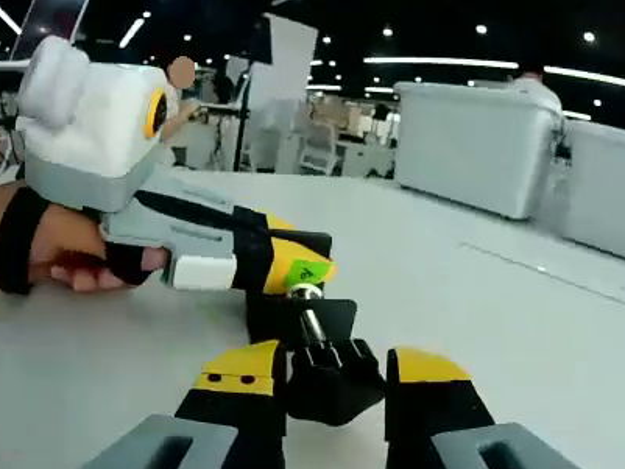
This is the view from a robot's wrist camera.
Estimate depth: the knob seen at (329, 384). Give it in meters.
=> 0.097 m.
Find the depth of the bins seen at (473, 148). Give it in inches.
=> 26.5 in.
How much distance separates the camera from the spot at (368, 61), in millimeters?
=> 4569 mm.
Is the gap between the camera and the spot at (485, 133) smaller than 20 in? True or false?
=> False.
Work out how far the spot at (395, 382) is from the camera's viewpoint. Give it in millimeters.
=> 87 mm.
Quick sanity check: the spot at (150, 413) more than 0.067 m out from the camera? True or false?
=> True.
